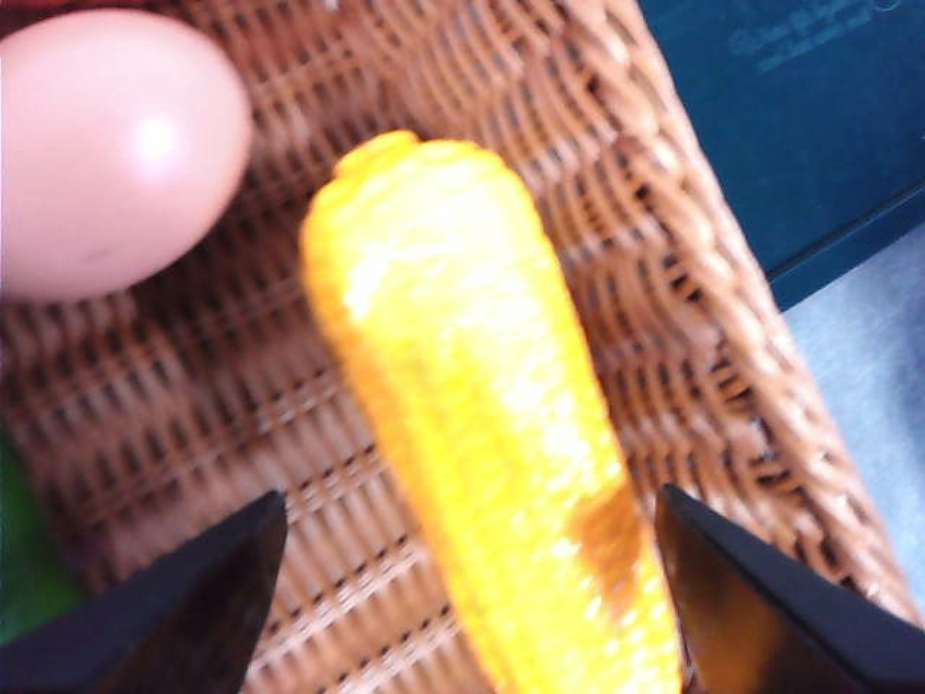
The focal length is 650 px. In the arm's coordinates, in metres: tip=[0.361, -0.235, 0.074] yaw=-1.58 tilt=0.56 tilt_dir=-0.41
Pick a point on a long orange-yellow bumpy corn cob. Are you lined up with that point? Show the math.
Long orange-yellow bumpy corn cob: pixel (484, 450)
Going straight down, the gripper lands at: (478, 505)
Error right in the picture ≈ -0.001 m
Error up in the picture ≈ 0.010 m
Picture right, in the arm's axes = (cos(yaw), sin(yaw)) = (cos(-1.58), sin(-1.58)) = (-0.009, -1.000)
Picture up, in the arm's axes = (-sin(yaw), cos(yaw)) = (1.000, -0.009)
Move = error right × picture right + error up × picture up = -0.001 × (-0.009, -1.000) + 0.010 × (1.000, -0.009) = (0.010, 0.001) m
New position = tip + move = (0.361, -0.235) + (0.010, 0.001) = (0.371, -0.234) m
Length of the move = √(0.010² + 0.001²) = 0.010 m
Lined up (within 0.02 m)? 0.010 < 0.02, so yes
